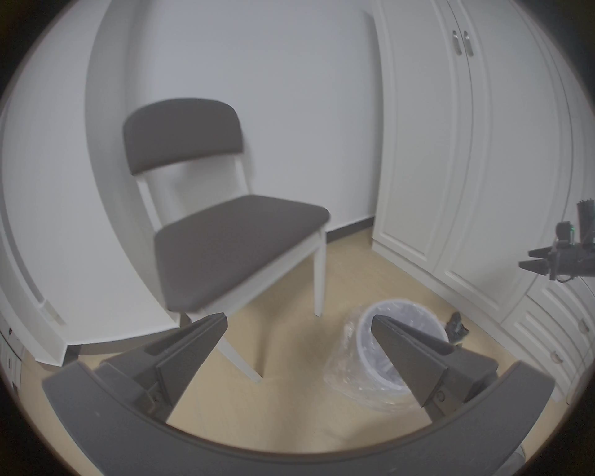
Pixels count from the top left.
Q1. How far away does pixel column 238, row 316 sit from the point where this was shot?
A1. 62.8 cm

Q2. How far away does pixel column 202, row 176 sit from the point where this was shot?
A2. 55.7 cm

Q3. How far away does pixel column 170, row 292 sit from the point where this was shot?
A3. 18.5 cm

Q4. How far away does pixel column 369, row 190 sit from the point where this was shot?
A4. 104.1 cm

